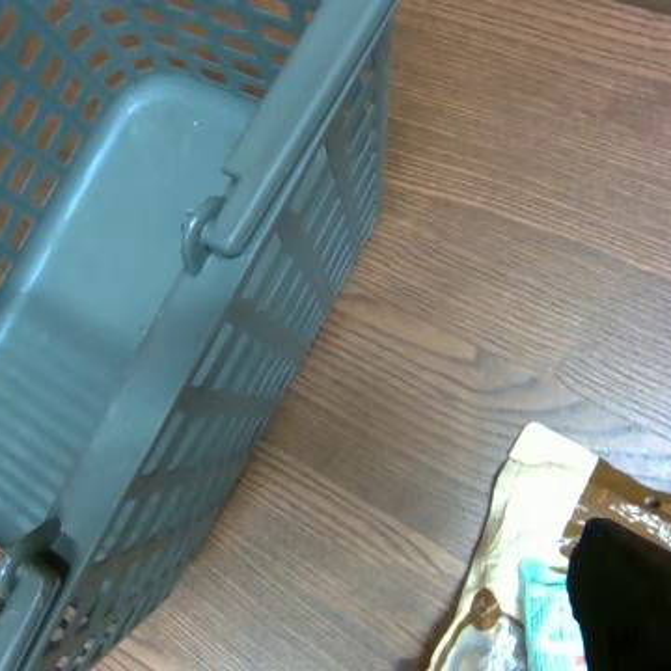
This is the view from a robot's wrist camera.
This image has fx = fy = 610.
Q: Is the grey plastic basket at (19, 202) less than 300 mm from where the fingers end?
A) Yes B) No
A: B) No
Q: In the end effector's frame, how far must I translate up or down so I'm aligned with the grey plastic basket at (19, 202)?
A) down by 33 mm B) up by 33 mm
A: A) down by 33 mm
